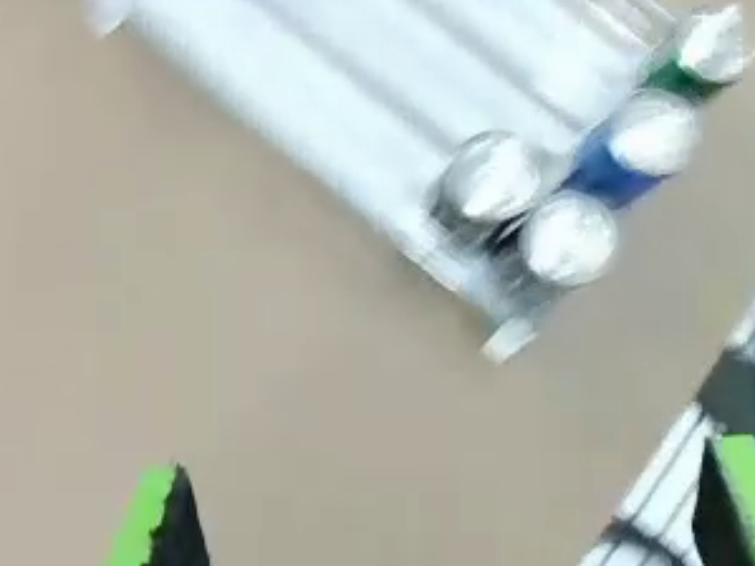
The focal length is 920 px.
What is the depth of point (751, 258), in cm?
64.2
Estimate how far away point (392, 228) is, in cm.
61.2
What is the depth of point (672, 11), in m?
0.676
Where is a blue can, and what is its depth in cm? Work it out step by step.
Location: (645, 145)
Edge pixels: (607, 122), (658, 181)
Size in the image = sqrt((658 - 607)^2 + (181 - 122)^2) = 78 px
Actual size: about 4.4 cm
Depth = focal length * actual size / size in the image = 920 * 4.4 / 78 = 51.9 cm
